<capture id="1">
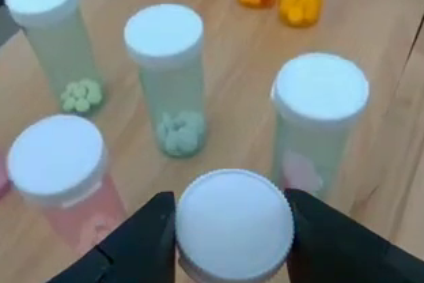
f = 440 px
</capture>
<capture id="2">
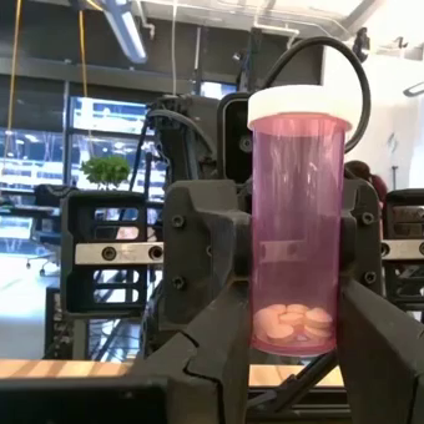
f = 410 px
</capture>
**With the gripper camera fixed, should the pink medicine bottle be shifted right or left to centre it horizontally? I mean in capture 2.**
Left.

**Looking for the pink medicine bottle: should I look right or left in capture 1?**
Left.

